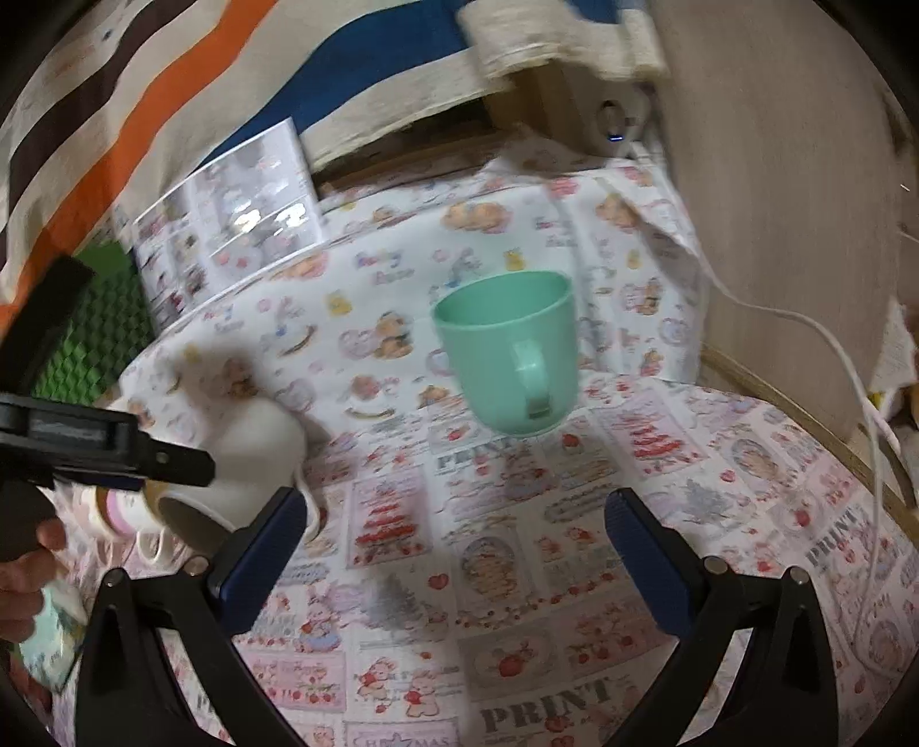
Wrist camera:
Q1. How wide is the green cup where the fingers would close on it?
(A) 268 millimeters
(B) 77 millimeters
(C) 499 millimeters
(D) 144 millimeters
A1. B

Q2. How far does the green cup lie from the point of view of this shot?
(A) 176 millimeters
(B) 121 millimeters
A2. A

